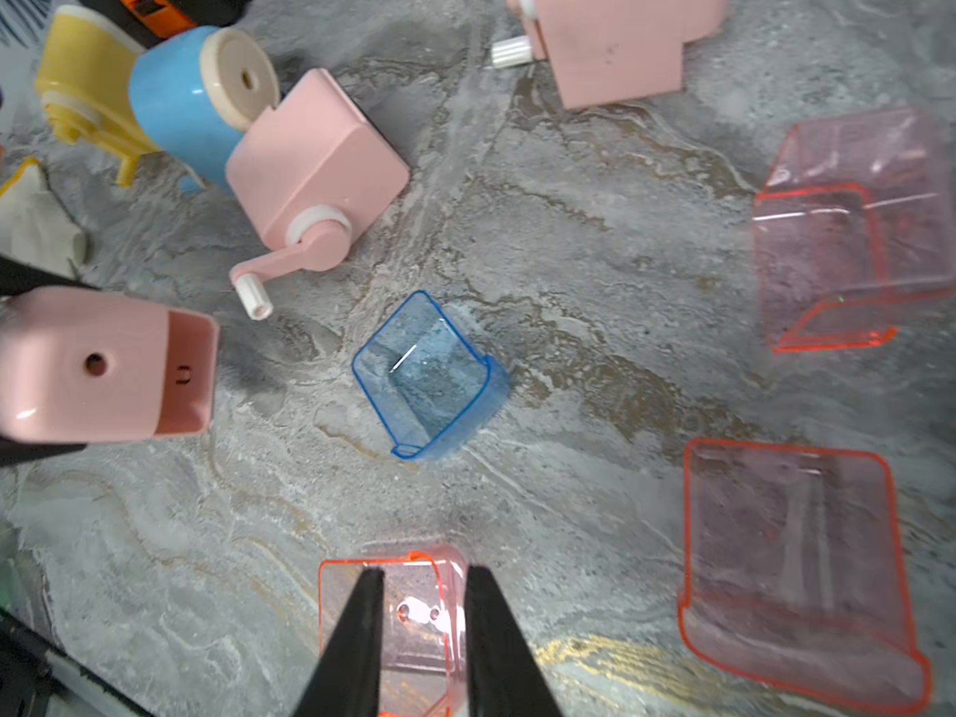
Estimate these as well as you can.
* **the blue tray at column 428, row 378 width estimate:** 2.9 inches
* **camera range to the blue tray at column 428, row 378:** 9.0 inches
